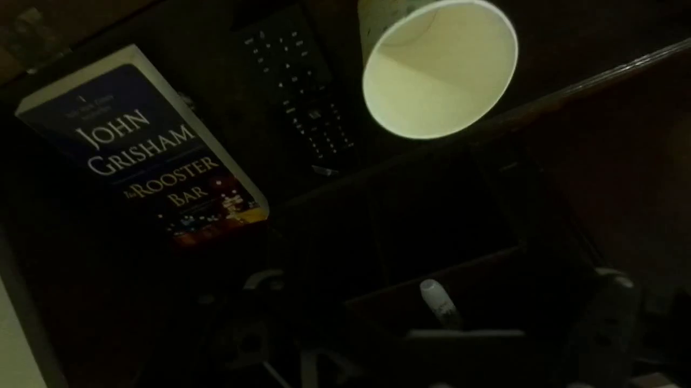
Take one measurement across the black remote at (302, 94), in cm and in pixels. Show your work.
Physical size: about 5.4 cm
Edge pixels: (272, 109), (332, 81)
Size in the image = sqrt((332 - 272)^2 + (109 - 81)^2) = 66 px
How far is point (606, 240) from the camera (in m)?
0.298
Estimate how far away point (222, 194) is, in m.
0.389
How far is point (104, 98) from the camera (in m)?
0.300
